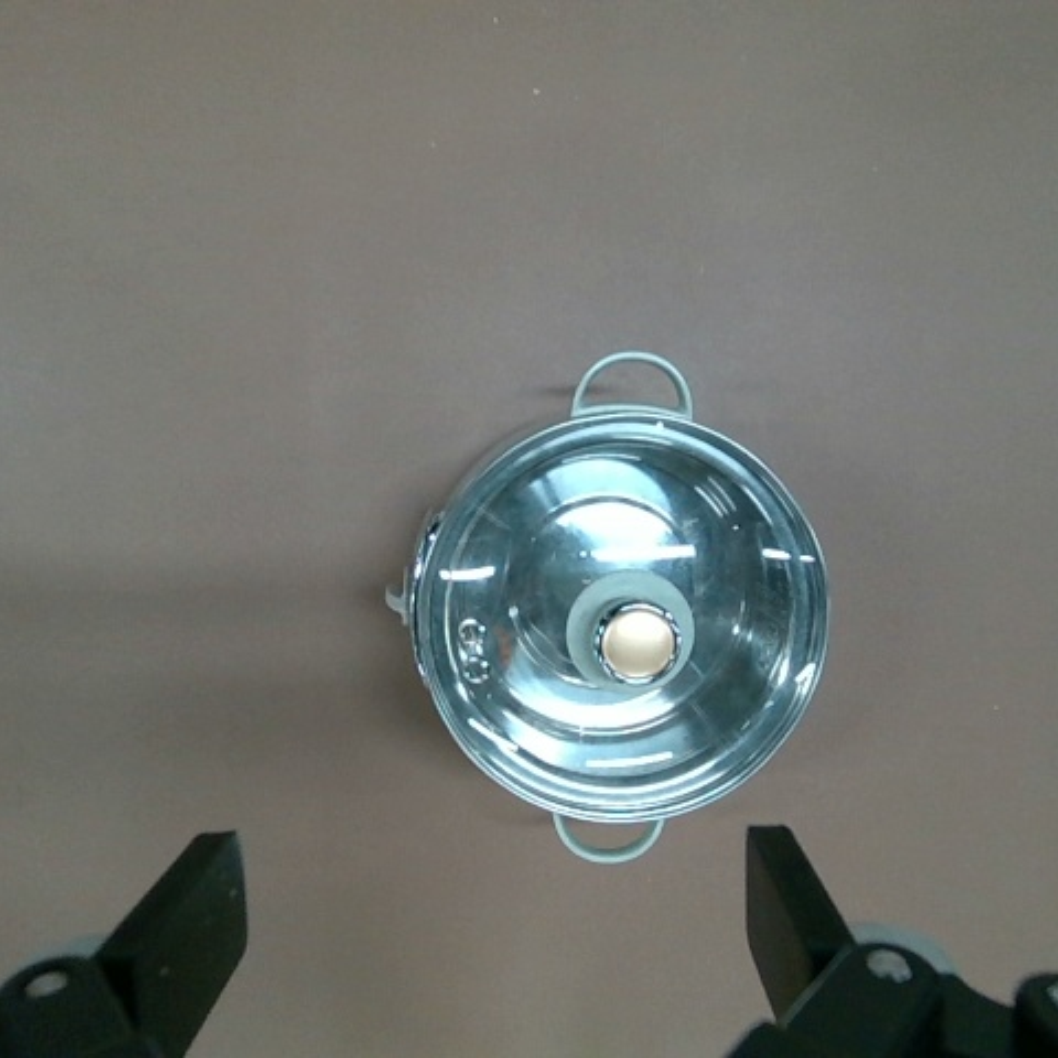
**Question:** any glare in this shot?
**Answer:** yes, bright reflections on the lid

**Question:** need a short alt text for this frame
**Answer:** Top-down view of a lidded pot with two loop handles on a plain brownish-grey surface, with black gripper fingers at the bottom corners.

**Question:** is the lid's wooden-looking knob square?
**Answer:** No, the knob on the lid is round.

**Question:** Width across the pot near <627, 638>, please.
**Answer:** 240 millimetres

